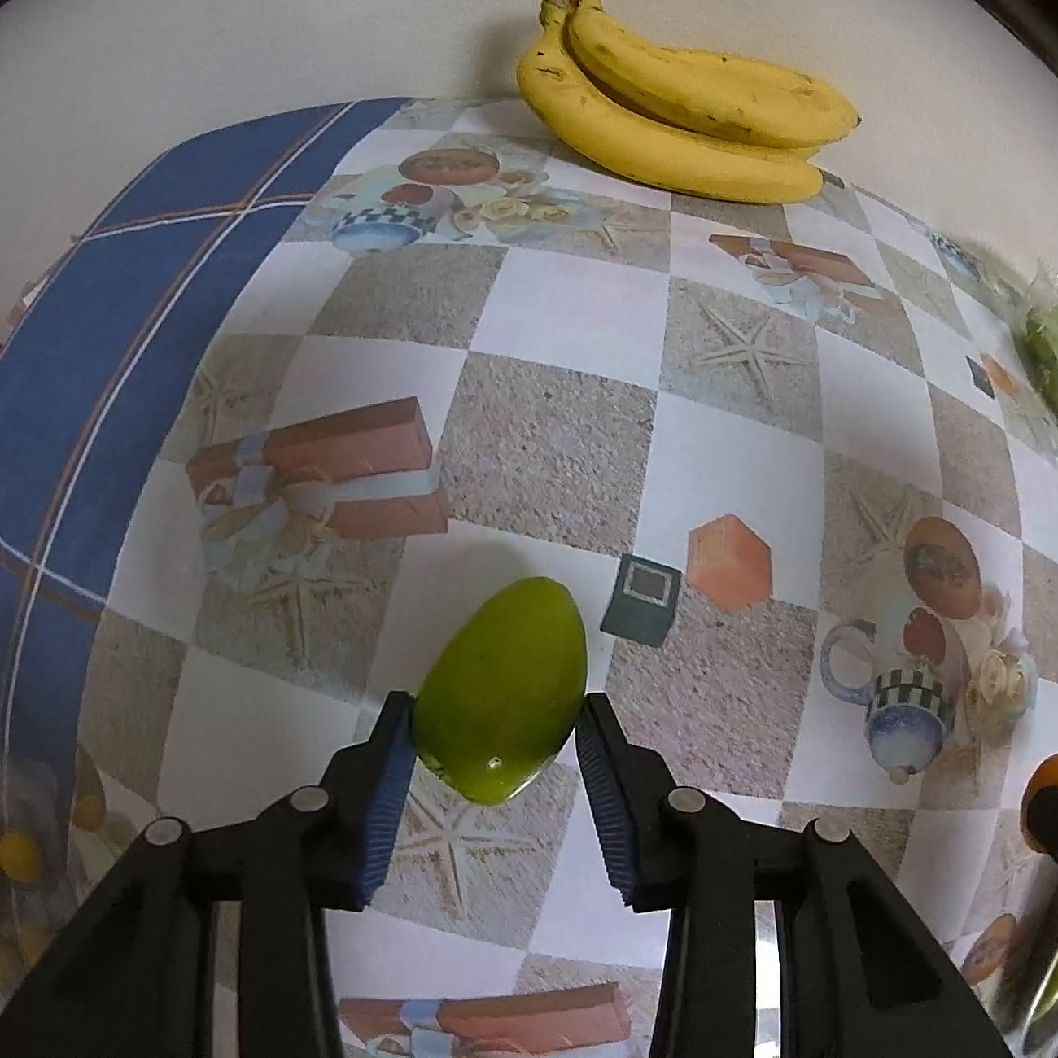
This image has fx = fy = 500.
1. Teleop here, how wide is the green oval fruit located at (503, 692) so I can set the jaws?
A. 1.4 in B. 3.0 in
A
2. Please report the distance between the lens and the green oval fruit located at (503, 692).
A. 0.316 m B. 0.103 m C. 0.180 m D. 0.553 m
B
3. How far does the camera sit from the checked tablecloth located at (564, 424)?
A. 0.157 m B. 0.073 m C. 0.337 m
A
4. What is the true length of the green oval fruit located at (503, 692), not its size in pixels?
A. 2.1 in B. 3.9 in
A
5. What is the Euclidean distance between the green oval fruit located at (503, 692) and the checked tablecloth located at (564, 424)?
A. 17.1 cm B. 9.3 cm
B
